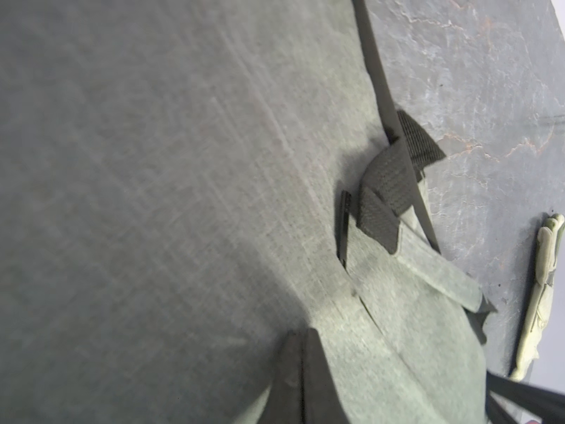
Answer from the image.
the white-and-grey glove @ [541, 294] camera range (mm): 358
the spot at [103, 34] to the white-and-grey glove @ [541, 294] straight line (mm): 570
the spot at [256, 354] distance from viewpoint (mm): 88
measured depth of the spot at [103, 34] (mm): 62
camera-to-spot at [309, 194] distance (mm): 97
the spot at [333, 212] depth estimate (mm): 108
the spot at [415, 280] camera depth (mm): 143
